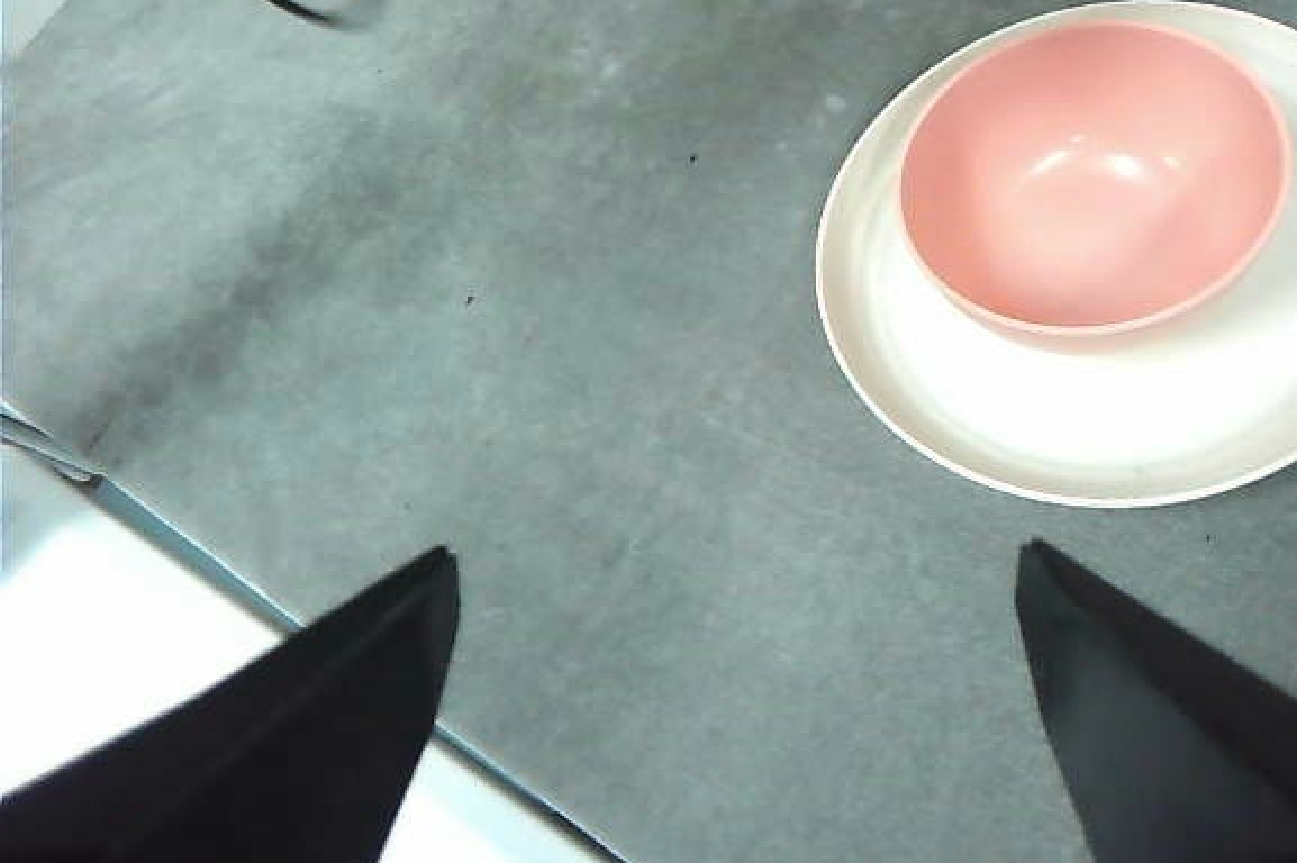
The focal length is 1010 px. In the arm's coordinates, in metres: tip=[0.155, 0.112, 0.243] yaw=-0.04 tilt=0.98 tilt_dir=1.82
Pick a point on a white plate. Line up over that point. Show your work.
White plate: at (1181, 410)
Where the gripper would land: (1021, 807)
Error right in the image ≈ 0.067 m
Error up in the image ≈ 0.117 m
Image right, in the arm's axes = (cos(yaw), sin(yaw)) = (cos(-0.04), sin(-0.04)) = (0.999, -0.040)
Image up, in the arm's axes = (-sin(yaw), cos(yaw)) = (0.040, 0.999)
Move = error right × image right + error up × image up = 0.067 × (0.999, -0.040) + 0.117 × (0.040, 0.999) = (0.072, 0.114) m
New position = tip + move = (0.155, 0.112) + (0.072, 0.114) = (0.227, 0.226) m
Distance to move = √(0.072² + 0.114²) = 0.135 m
Lined up already (within 0.02 m)? 0.135 ≥ 0.02, so no
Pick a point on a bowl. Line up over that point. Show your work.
Bowl: at (1095, 174)
Where the gripper would land: (1021, 807)
Error right in the image ≈ 0.057 m
Error up in the image ≈ 0.217 m
Image right, in the arm's axes = (cos(yaw), sin(yaw)) = (cos(-0.04), sin(-0.04)) = (0.999, -0.040)
Image up, in the arm's axes = (-sin(yaw), cos(yaw)) = (0.040, 0.999)
Move = error right × image right + error up × image up = 0.057 × (0.999, -0.040) + 0.217 × (0.040, 0.999) = (0.066, 0.215) m
New position = tip + move = (0.155, 0.112) + (0.066, 0.215) = (0.221, 0.327) m
Distance to move = √(0.066² + 0.215²) = 0.225 m
Lined up already (within 0.02 m)? 0.225 ≥ 0.02, so no
